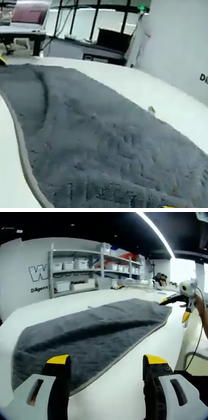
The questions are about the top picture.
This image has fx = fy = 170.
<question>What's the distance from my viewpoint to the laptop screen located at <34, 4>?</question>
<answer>639 millimetres</answer>
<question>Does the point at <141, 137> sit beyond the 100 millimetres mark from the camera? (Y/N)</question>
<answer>Y</answer>
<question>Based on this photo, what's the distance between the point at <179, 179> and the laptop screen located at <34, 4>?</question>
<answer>803 millimetres</answer>
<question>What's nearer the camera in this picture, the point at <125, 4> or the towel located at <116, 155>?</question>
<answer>The towel located at <116, 155></answer>
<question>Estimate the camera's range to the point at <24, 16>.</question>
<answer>685 millimetres</answer>
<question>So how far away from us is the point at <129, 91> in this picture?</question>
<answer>570 millimetres</answer>
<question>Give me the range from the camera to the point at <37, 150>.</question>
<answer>184 millimetres</answer>
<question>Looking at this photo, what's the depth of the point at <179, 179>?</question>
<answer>214 millimetres</answer>
